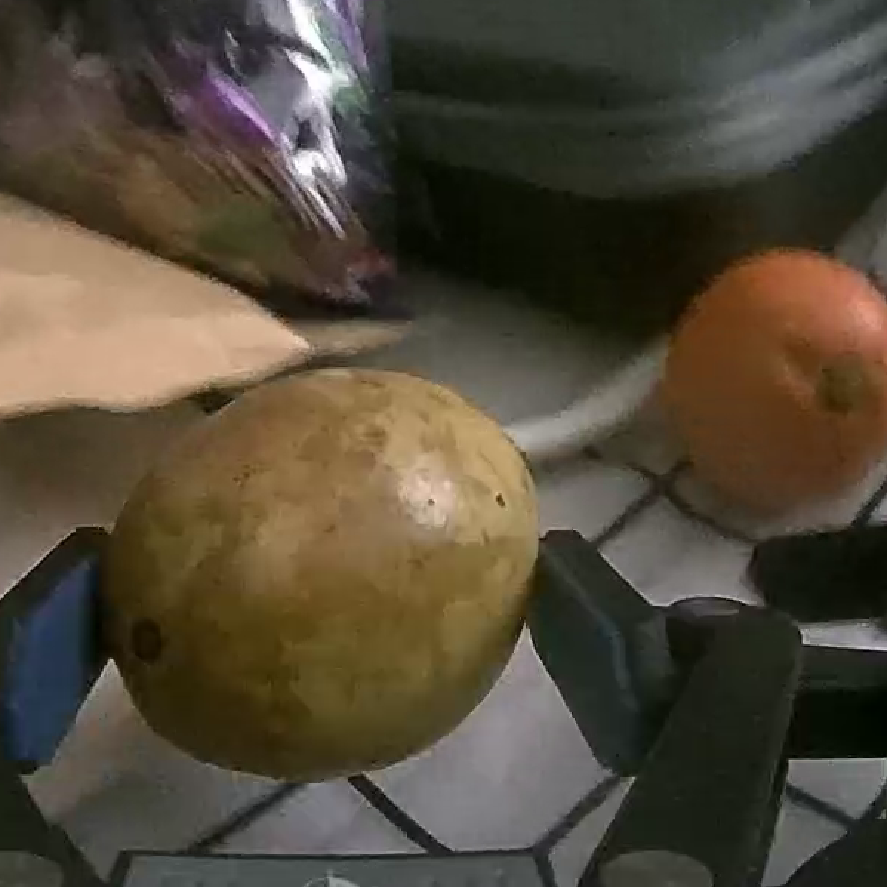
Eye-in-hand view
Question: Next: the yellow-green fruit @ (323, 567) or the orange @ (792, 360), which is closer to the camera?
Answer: The yellow-green fruit

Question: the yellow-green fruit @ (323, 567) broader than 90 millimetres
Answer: No

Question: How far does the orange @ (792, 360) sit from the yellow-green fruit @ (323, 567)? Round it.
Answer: Around 12 centimetres

